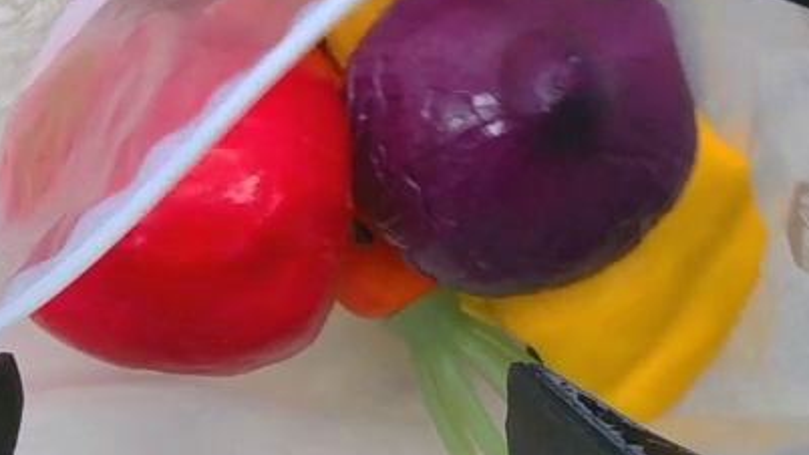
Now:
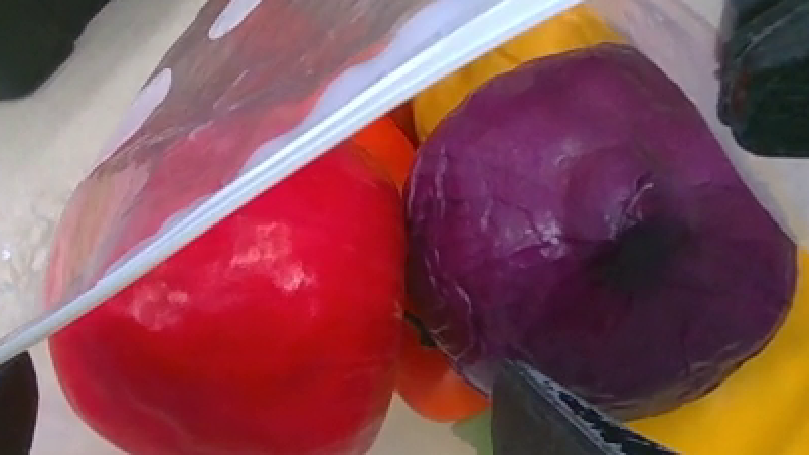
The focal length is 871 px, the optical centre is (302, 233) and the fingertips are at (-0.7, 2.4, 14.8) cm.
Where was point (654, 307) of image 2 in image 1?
[585, 171]
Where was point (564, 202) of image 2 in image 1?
[499, 82]
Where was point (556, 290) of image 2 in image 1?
[497, 166]
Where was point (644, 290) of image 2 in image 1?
[576, 157]
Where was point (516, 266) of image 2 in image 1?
[460, 148]
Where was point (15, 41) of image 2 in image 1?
out of view
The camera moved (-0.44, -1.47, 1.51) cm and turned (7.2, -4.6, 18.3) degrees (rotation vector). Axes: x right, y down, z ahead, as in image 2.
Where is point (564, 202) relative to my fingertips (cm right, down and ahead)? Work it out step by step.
Same point in image 1: (499, 82)
Lens distortion: small
With the camera's turn undone = (499, 82) rotated by (-7.2, 4.6, -18.3) degrees = (528, 124)
Disparity in y = 124 - 202 = -78 px
Pixels from centre = 124 - 233 = -109 px
Depth = (focal length * move down - pixels from centre * move ahead) / disparity = (871 * (-1.47) - (-109) * 1.51) / (-78) = (-1280.37 - (-164.59)) / (-78) = -1115.78 / (-78) = 14.3 cm
Right of the camera = (x - centre x) * depth / focal length = (564 - 302) * 14.3 / 871 = 4.3 cm
Down from the camera = (y - centre y) * depth / focal length = (202 - 233) * 14.3 / 871 = -0.5 cm
Offset = (right, down, depth) - fingertips = (4.3, -0.5, 14.3) - (-0.7, 2.4, 14.8) = (5.0, -2.9, -0.5) cm
Between the fingers? no
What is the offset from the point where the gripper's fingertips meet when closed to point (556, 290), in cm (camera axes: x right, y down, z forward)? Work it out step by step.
Same point in image 1: (497, 166)
Lens distortion: small
With the camera's turn undone = (497, 166) rotated by (-7.2, 4.6, -18.3) degrees = (555, 204)
Disparity in y = 204 - 290 = -86 px
Pixels from centre = 204 - 233 = -29 px
Depth = (focal length * move down - pixels from centre * move ahead) / disparity = (871 * (-1.47) - (-29) * 1.51) / (-86) = (-1280.37 - (-43.79)) / (-86) = -1236.58 / (-86) = 14.4 cm
Right of the camera = (x - centre x) * depth / focal length = (556 - 302) * 14.4 / 871 = 4.2 cm
Down from the camera = (y - centre y) * depth / focal length = (290 - 233) * 14.4 / 871 = 0.9 cm
Offset = (right, down, depth) - fingertips = (4.2, 0.9, 14.4) - (-0.7, 2.4, 14.8) = (4.9, -1.5, -0.4) cm
Between the fingers? maybe
